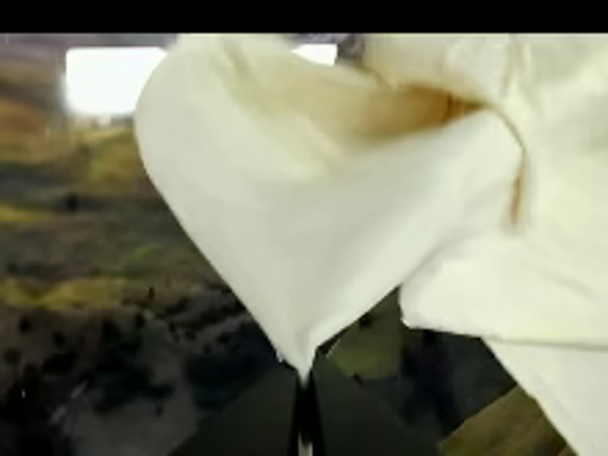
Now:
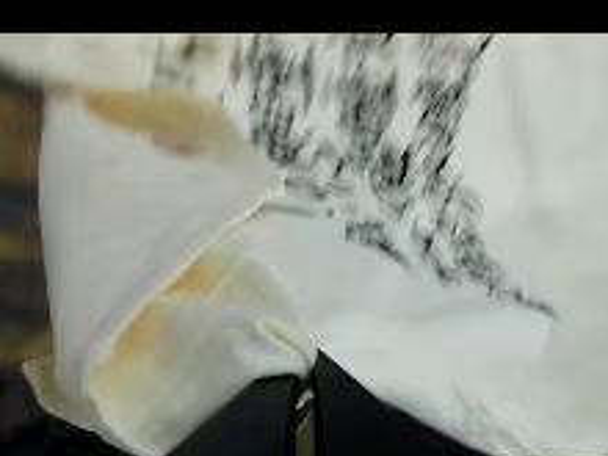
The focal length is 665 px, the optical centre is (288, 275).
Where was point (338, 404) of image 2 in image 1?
on the gripper
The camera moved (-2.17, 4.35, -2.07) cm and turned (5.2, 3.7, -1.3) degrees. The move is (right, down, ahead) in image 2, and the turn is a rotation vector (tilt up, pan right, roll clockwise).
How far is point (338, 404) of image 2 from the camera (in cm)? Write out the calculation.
Same point in image 1: it moves with the camera, so can't triangulate
Depth by eye ≈ 14.0 cm
